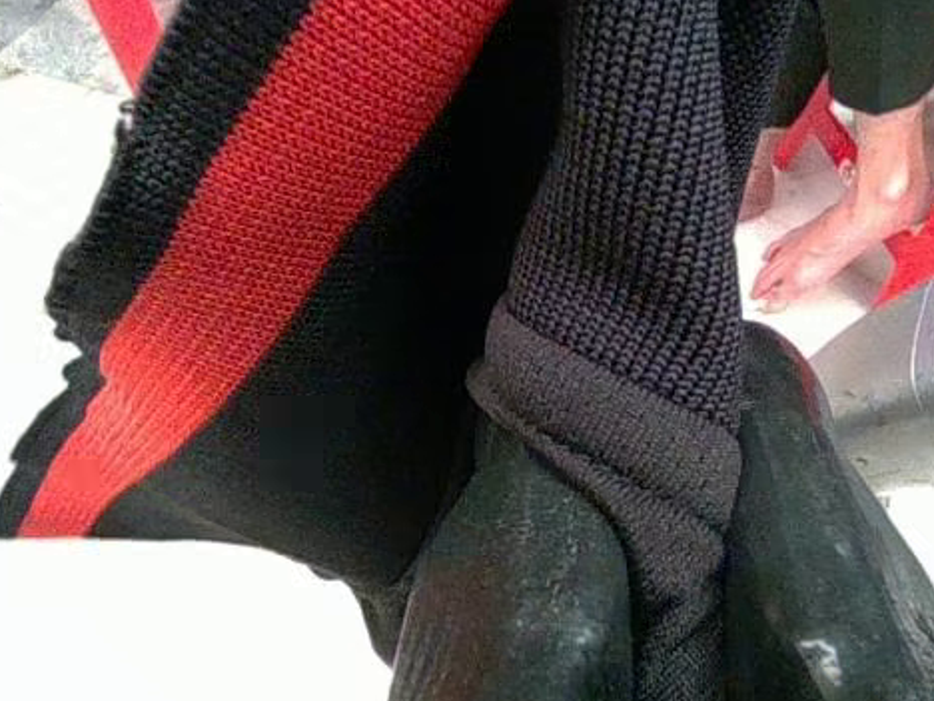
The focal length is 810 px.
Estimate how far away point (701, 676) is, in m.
0.062
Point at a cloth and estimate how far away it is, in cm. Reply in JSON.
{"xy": [434, 56], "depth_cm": 6.1}
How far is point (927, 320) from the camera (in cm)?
33.5
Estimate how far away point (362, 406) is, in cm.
8.5
